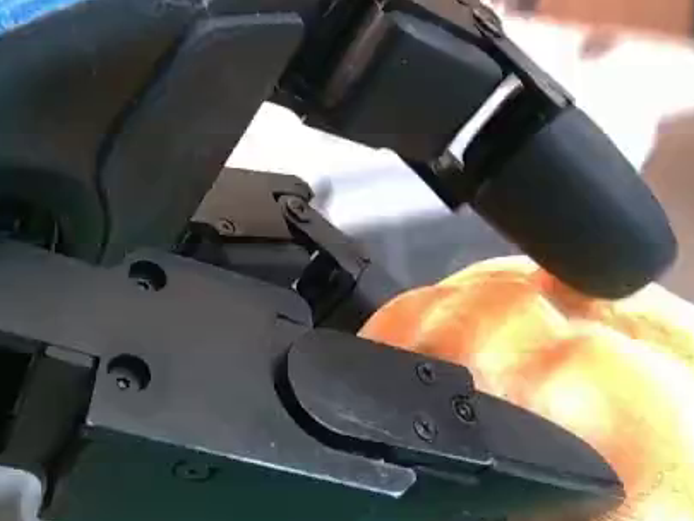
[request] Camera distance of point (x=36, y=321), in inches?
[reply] About 2.4 inches from the camera.
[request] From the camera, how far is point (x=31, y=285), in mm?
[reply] Maybe 62 millimeters.
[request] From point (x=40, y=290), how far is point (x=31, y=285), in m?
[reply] It's about 0.001 meters.
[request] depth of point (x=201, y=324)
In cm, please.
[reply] About 7.2 centimeters.
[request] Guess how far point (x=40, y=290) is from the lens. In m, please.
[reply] 0.062 meters.
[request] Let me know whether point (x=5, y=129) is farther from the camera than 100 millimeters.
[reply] no
